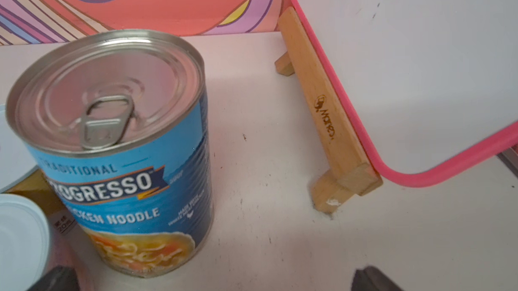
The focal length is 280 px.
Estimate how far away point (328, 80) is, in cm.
20.7
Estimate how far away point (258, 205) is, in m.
0.209
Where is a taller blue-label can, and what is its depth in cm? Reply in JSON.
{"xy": [107, 106], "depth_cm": 12.4}
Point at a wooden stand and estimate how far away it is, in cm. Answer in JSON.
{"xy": [350, 178], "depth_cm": 16.2}
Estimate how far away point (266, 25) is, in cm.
42.5
